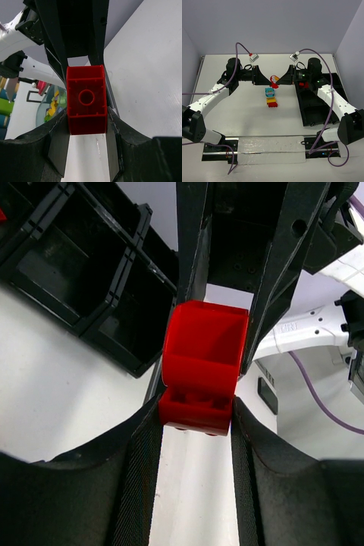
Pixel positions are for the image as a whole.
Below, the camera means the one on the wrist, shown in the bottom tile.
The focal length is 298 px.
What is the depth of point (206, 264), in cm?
18.2
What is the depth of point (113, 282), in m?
0.425
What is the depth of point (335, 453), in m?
1.570
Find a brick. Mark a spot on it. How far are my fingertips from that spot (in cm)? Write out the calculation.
Where the fingertips would meet: pixel (196, 400), depth ≈ 14.9 cm
Brick: pixel (203, 364), depth ≈ 11.9 cm
Forward = object depth − fingertip depth = 11.9 − 14.9 = -3.0 cm
Right of the fingertips ≈ 0.4 cm
Down from the fingertips ≈ -1.8 cm
Straight-line distance = √(forward² + right² + down²) = √((-3.0)² + 0.4² + (-1.8)²) = 3.5 cm
